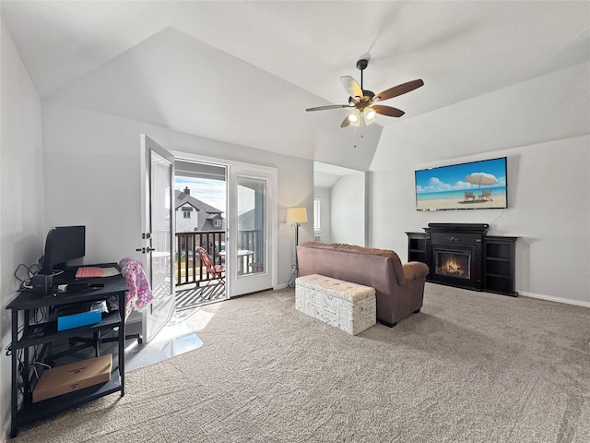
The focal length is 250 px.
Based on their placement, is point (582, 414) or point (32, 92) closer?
point (582, 414)

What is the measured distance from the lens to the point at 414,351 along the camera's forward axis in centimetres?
236

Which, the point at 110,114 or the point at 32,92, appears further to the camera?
the point at 110,114

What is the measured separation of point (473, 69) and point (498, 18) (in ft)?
2.88

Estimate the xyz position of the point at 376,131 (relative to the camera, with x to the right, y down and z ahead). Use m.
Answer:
(1.68, -1.85, 5.07)

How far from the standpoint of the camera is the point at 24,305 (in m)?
1.46

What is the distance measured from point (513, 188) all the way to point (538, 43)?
7.91ft

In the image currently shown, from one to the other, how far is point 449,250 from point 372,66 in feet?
11.9

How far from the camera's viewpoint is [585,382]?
1914mm

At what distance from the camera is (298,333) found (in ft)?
8.97

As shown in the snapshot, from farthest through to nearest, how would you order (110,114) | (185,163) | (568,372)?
(185,163) > (110,114) > (568,372)

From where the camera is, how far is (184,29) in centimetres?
226

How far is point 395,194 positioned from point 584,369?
4.17m

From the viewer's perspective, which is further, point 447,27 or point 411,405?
point 447,27

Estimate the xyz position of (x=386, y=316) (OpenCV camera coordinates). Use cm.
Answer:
(106, 110, 286)

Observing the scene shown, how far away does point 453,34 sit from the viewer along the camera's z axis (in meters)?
2.36

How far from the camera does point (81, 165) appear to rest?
105 inches

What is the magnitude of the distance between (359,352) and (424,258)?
3483mm

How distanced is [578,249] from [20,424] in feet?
20.6

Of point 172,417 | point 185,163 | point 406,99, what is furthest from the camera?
point 185,163

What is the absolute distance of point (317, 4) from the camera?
198 cm

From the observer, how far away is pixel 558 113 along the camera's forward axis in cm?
350

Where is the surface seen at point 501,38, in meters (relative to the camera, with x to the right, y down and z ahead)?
(2.04, -1.81, 2.44)
